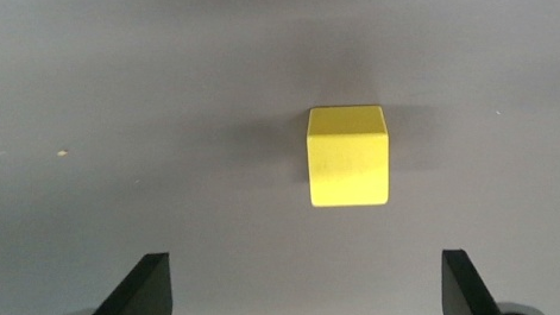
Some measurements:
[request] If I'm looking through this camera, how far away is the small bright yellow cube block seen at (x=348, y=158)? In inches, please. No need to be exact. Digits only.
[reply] 11
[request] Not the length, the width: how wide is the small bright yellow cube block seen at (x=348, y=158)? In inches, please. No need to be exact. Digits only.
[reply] 2
